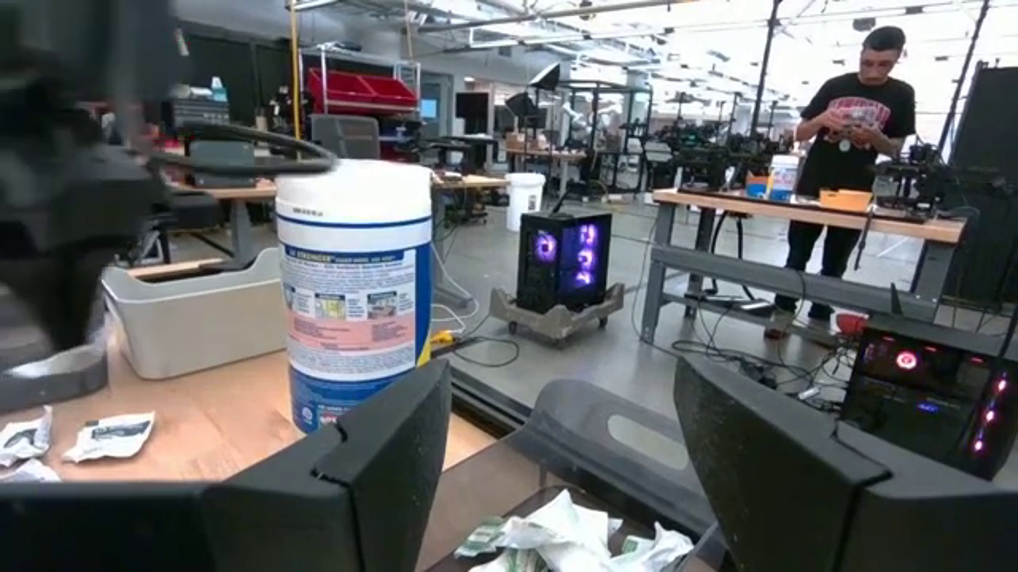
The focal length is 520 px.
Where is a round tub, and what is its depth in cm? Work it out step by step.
Pixel: (353, 286)
Opposite edges: (283, 299), (432, 286)
Apparent size = sqrt((432 - 283)^2 + (299 - 286)^2) = 150 px
Physical size ≈ 10.6 cm
Distance = focal length * physical size / apparent size = 520 * 10.6 / 150 = 36.7 cm
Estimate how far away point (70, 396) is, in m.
0.455
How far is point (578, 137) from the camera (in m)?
5.139
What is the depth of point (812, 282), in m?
2.010
